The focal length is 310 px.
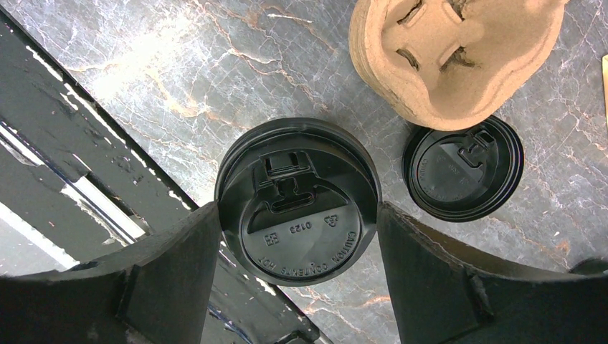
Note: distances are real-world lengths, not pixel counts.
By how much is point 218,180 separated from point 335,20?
16.4cm

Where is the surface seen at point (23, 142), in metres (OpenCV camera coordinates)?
(-0.222, -0.025, 0.245)

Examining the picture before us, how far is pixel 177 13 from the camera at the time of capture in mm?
227

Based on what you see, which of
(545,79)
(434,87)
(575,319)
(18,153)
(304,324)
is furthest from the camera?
(304,324)

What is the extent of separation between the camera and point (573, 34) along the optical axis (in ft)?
0.848

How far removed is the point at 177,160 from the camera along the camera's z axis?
263 millimetres

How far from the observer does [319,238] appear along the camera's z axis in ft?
0.498

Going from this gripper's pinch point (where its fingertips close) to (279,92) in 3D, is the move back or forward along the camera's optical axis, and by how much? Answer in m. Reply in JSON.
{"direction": "forward", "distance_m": 0.103}

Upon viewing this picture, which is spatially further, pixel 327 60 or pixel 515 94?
pixel 515 94

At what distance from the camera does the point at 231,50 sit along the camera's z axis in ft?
0.783

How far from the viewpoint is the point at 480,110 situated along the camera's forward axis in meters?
0.194

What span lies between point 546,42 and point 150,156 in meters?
0.291

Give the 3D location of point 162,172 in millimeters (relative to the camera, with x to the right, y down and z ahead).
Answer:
(-120, -1, 266)

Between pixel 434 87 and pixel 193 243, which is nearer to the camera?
pixel 193 243

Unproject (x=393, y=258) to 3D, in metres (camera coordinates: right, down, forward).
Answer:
(0.036, 0.033, 0.120)

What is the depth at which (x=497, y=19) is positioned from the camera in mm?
199

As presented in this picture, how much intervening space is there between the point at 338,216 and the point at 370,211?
0.016 m

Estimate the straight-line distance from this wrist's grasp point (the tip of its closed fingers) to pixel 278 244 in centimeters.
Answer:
2.1

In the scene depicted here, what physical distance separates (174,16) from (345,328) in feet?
1.119

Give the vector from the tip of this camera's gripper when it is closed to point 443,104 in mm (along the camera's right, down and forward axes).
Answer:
(96, -63, 56)

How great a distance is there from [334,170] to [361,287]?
226 millimetres

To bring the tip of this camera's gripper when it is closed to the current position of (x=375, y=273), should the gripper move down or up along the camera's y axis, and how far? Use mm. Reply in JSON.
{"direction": "down", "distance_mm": 87}

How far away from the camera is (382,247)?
0.137 m

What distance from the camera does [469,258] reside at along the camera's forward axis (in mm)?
80

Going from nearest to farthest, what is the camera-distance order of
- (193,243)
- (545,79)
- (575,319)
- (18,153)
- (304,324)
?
(575,319) < (193,243) < (18,153) < (545,79) < (304,324)

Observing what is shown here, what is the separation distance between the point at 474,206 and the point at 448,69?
0.122 meters
